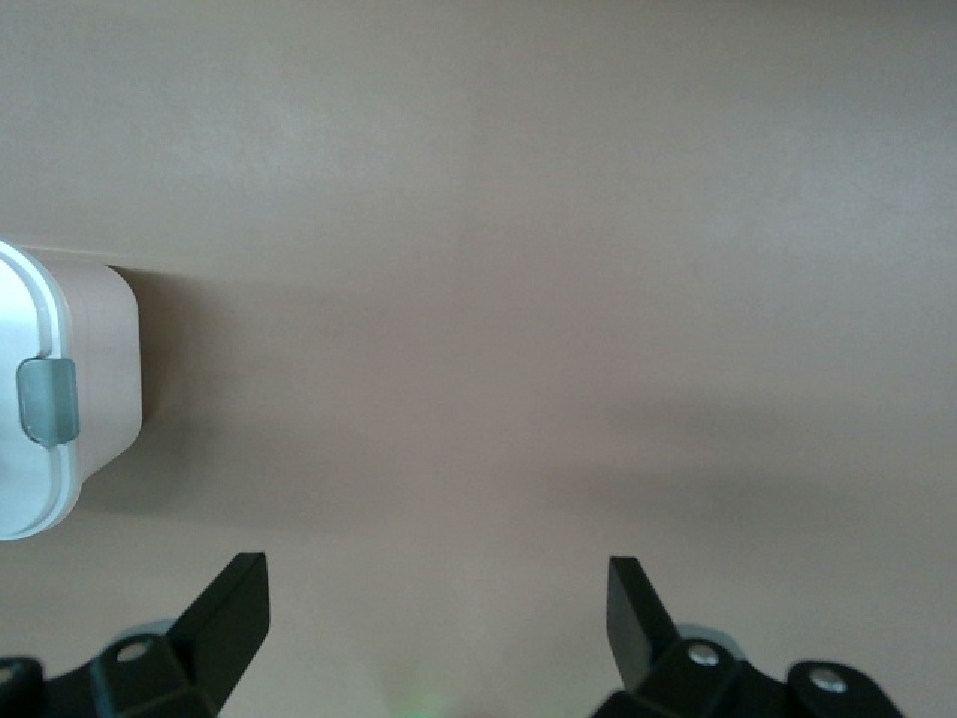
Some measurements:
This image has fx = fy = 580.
Prompt: Along the tool's pointing axis, how far past the tip is the lid at pixel [41, 482]? (in inches) Number only.
Response: 10

Prompt: From the jaws, how far left or right is the lid at pixel [41, 482]? (in inches) Number only. Count left as positive.
Response: +13

